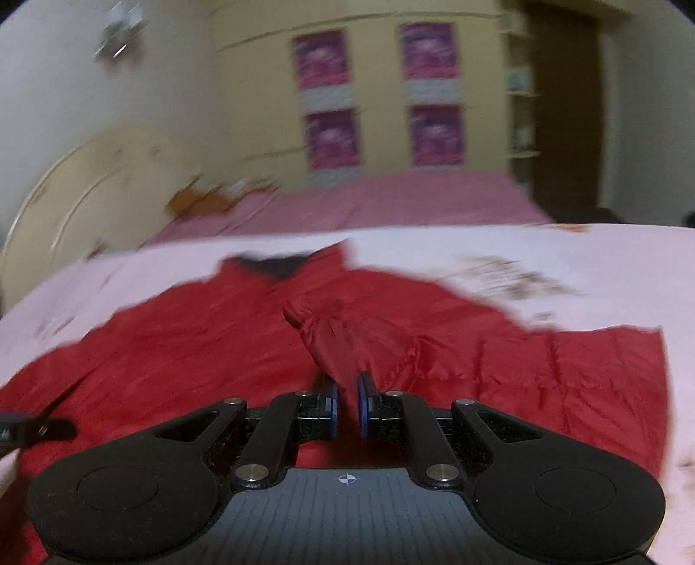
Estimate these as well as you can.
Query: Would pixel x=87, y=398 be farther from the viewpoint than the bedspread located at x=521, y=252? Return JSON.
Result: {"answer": false}
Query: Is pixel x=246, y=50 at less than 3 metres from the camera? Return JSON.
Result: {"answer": true}
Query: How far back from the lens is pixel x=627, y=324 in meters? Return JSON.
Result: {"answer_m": 0.30}
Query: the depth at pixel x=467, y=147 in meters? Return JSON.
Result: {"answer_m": 2.08}
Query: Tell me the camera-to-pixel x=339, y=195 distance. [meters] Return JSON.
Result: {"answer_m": 1.81}
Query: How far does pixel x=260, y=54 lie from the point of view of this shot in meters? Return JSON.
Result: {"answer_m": 1.84}
